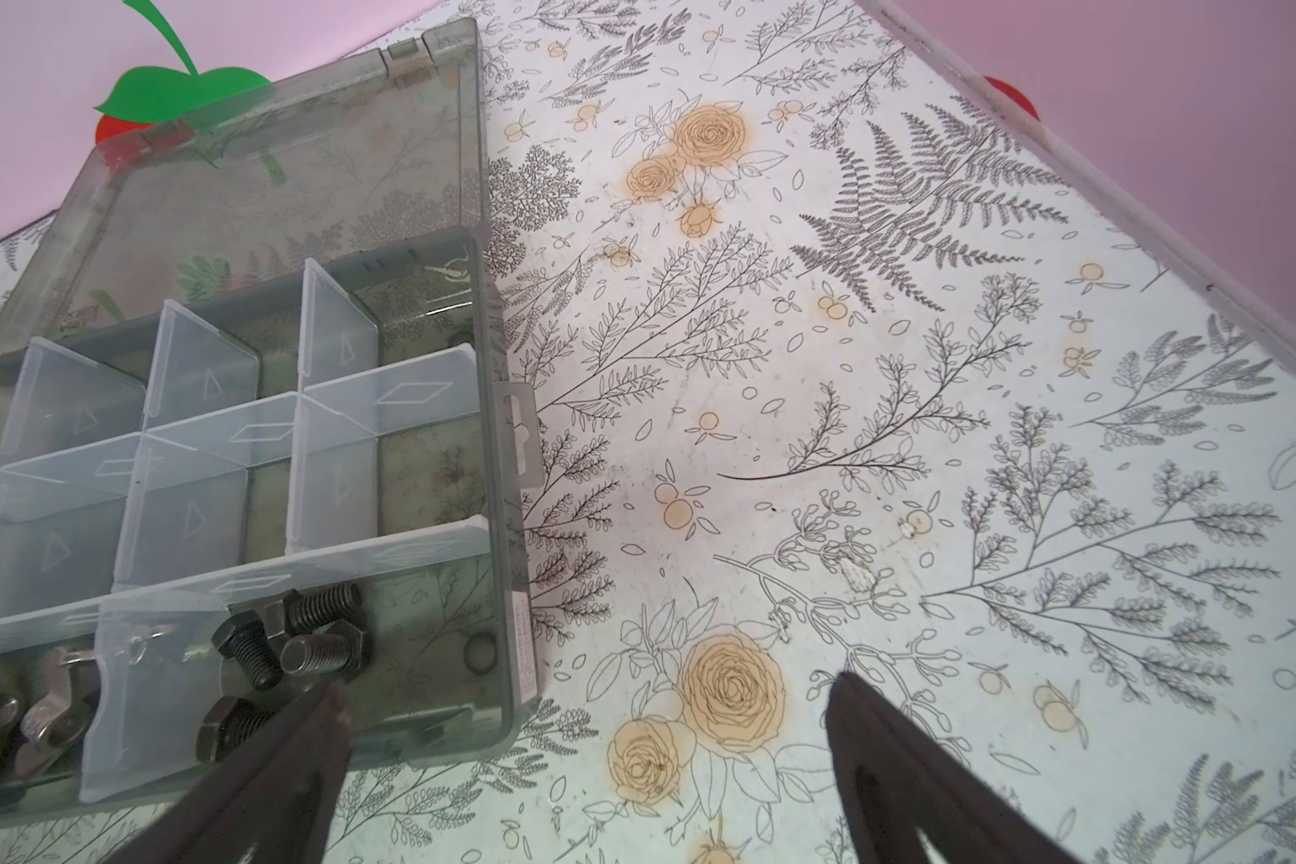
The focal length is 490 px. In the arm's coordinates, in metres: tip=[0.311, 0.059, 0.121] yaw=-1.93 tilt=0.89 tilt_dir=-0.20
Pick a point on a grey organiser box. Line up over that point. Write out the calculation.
Grey organiser box: at (134, 493)
Spot straight below the gripper: (645, 682)
Offset right in the image ≈ -0.198 m
Offset up in the image ≈ 0.063 m
Image right, in the arm's axes = (cos(yaw), sin(yaw)) = (cos(-1.93), sin(-1.93)) = (-0.352, -0.936)
Image up, in the arm's axes = (-sin(yaw), cos(yaw)) = (0.936, -0.352)
Move = offset right × image right + offset up × image up = -0.198 × (-0.352, -0.936) + 0.063 × (0.936, -0.352) = (0.129, 0.163) m
New position = tip + move = (0.311, 0.059) + (0.129, 0.163) = (0.440, 0.222) m
Length of the move = √(0.129² + 0.163²) = 0.208 m
Lined up before the move (within 0.02 m)? 0.208 ≥ 0.02, so no
